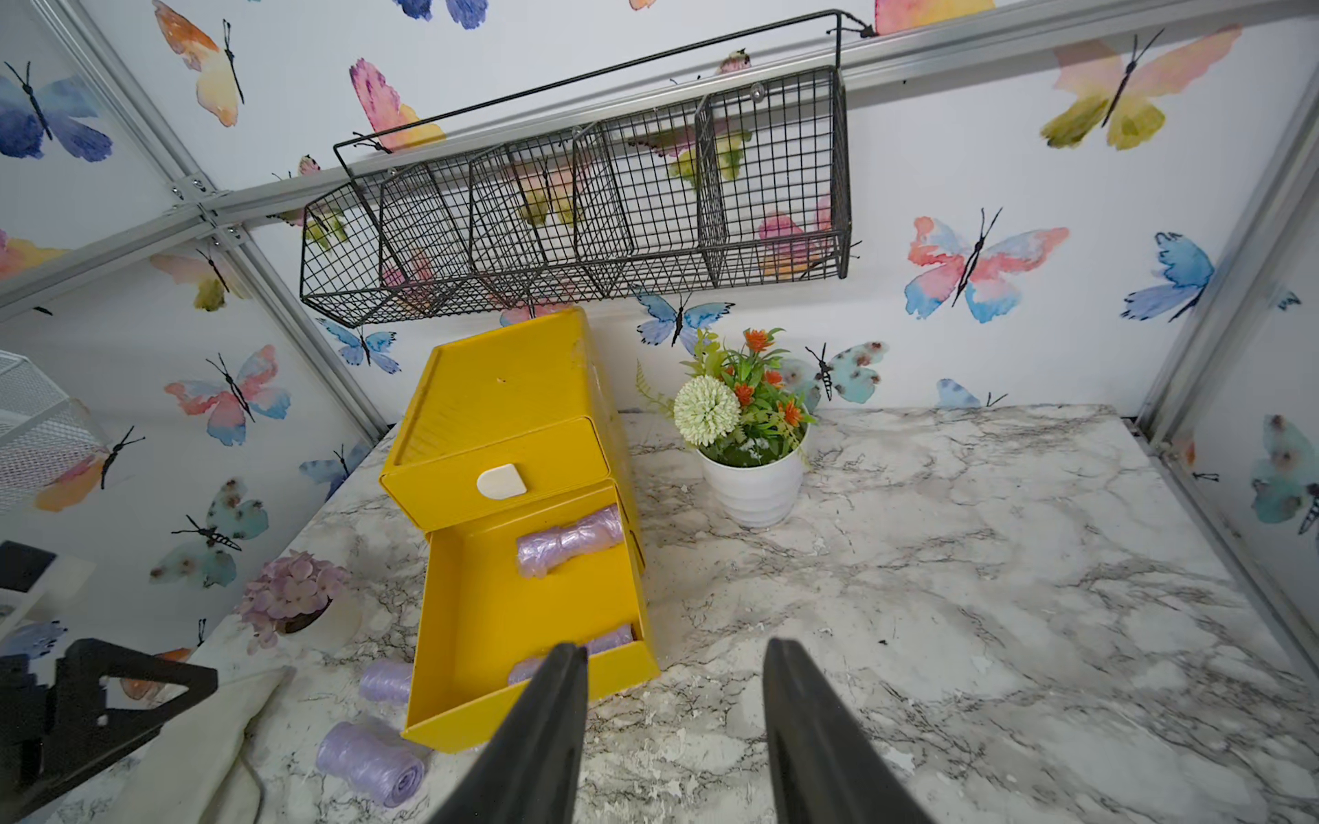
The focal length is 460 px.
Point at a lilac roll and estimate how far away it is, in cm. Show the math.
Pixel: (547, 547)
Endpoints: (518, 561), (621, 525)
Size in pixels = √((621 − 518)² + (561 − 525)²) = 109 px
Real size ≈ 10.2 cm
Distance = focal length × real size / size in pixels = 460 × 10.2 / 109 = 43.0 cm
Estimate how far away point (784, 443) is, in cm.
46.6
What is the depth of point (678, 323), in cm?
63.1
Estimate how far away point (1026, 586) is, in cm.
43.5
